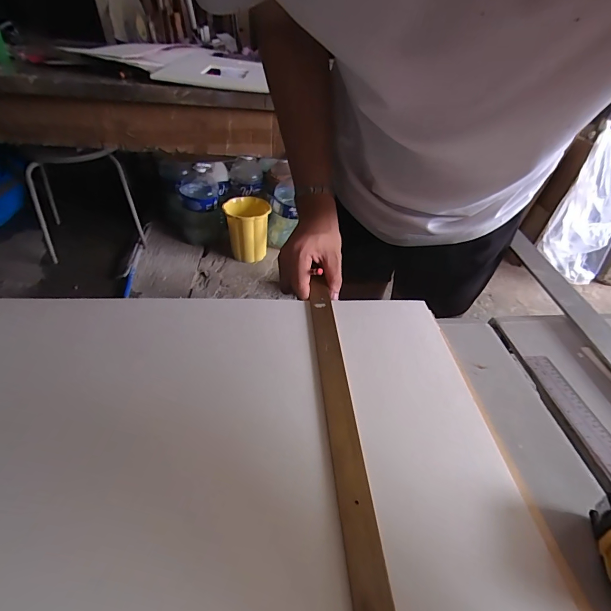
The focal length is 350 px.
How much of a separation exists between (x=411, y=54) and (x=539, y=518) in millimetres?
330

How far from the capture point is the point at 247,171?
71.61 inches

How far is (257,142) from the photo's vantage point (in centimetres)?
118.1

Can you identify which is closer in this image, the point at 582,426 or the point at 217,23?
the point at 582,426

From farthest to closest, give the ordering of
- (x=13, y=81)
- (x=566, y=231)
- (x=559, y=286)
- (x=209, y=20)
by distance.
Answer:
1. (x=209, y=20)
2. (x=566, y=231)
3. (x=13, y=81)
4. (x=559, y=286)

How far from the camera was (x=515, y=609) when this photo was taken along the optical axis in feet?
0.729

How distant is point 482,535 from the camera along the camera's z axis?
0.812ft

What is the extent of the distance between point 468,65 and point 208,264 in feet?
5.175

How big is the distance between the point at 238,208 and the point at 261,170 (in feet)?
1.180

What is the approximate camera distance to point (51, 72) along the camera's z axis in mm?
1075

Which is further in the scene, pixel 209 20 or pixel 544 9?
pixel 209 20

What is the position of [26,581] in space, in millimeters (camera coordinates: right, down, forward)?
(-251, 249, 320)

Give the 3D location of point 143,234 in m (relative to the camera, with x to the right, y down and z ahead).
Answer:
(-0.789, -0.343, 1.724)

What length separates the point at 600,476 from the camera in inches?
11.39

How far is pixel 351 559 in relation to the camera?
9.00 inches

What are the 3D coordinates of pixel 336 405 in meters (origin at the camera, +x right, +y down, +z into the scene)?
(0.028, 0.089, 0.314)

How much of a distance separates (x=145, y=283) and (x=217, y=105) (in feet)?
2.590

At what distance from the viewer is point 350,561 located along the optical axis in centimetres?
22.8

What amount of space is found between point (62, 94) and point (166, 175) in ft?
2.560

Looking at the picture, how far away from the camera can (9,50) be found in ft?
4.190

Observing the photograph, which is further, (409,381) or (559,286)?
(559,286)

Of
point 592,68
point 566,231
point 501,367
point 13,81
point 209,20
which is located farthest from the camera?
point 209,20

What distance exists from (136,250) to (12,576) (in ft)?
5.003
